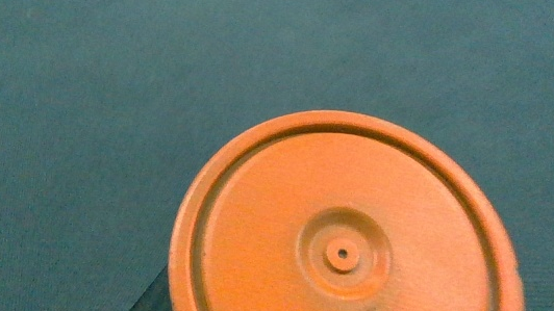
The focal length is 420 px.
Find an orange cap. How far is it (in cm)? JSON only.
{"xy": [342, 260], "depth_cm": 6.4}
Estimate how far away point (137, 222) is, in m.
0.25
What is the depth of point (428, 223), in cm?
6.7
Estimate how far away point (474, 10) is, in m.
0.42
